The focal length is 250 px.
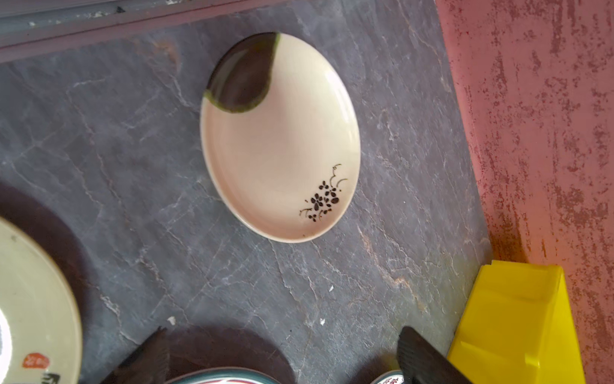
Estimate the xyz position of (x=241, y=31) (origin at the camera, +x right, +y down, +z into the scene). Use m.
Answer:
(-0.053, -0.117, 0.197)

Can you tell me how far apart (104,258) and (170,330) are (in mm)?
59

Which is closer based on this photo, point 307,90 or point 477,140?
point 307,90

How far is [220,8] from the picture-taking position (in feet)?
0.61

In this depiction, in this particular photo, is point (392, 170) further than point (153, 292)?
Yes

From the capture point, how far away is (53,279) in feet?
0.36

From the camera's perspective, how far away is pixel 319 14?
0.824 feet

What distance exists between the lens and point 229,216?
18.4 cm

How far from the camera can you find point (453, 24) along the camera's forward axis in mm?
434

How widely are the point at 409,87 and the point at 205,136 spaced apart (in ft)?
0.95

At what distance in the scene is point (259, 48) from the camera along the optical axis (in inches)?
7.42

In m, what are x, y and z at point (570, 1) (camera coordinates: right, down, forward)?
(0.322, -0.220, 0.350)

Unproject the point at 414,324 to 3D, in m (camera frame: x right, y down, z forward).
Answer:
(0.136, 0.160, 0.338)

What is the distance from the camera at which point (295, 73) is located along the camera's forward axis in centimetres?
21.5

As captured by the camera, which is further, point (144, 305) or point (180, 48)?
point (180, 48)

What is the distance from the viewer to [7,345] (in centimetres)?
10.5

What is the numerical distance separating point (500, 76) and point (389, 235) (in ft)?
1.04

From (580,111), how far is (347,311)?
1.369ft

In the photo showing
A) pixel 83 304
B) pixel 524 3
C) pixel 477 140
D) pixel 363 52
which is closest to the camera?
pixel 83 304

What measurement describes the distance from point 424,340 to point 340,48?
10.21 inches

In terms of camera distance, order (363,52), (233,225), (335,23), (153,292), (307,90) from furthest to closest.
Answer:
(363,52), (335,23), (307,90), (233,225), (153,292)

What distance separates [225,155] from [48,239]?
0.11 meters

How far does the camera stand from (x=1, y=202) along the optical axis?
0.11m
